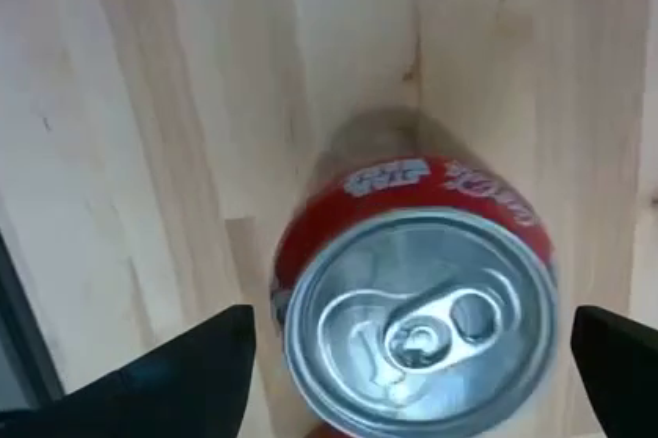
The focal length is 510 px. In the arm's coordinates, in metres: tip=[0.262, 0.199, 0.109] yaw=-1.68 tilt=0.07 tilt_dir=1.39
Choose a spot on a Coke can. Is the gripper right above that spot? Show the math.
Coke can: at (415, 288)
Going straight down, the gripper lands at: (428, 330)
Error right in the picture ≈ -0.004 m
Error up in the picture ≈ 0.015 m
Picture right, in the arm's axes = (cos(yaw), sin(yaw)) = (cos(-1.68), sin(-1.68)) = (-0.109, -0.994)
Picture up, in the arm's axes = (-sin(yaw), cos(yaw)) = (0.994, -0.109)
Move = error right × picture right + error up × picture up = -0.004 × (-0.109, -0.994) + 0.015 × (0.994, -0.109) = (0.015, 0.002) m
Target = tip + move = (0.262, 0.199) + (0.015, 0.002) = (0.277, 0.201) m
Distance to move = √(0.015² + 0.002²) = 0.015 m
Lined up (within 0.02 m)? 0.015 < 0.02, so yes
